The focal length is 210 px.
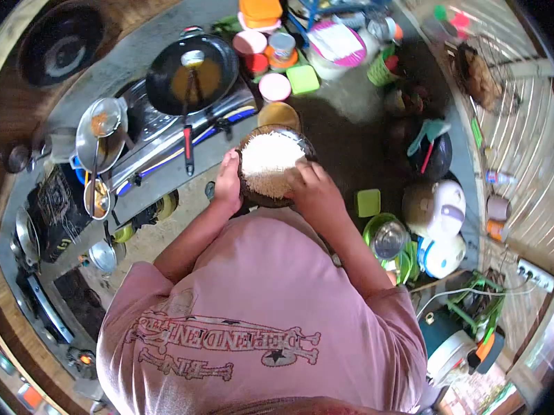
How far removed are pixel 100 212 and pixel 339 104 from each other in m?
1.246

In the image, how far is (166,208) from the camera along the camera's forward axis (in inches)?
52.73

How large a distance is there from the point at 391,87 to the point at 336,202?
2.685 feet

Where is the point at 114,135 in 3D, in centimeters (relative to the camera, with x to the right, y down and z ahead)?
(-61.0, -28.3, 59.6)

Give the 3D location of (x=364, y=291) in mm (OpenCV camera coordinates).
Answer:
(197, 184, 420)

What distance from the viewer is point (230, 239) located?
0.393 meters

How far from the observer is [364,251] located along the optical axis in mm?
431

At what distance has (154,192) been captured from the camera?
80.9 cm

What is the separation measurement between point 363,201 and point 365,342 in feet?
2.184

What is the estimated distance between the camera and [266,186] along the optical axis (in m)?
0.473

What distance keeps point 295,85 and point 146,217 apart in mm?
1162

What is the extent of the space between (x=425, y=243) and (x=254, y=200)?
2.783 ft

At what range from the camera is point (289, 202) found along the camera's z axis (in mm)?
487

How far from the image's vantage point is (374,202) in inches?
32.05

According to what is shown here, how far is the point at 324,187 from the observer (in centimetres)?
41.2

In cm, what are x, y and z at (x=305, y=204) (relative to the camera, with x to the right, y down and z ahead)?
(5.7, -0.7, 42.0)

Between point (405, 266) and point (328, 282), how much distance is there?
810 mm

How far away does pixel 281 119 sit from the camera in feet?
2.308
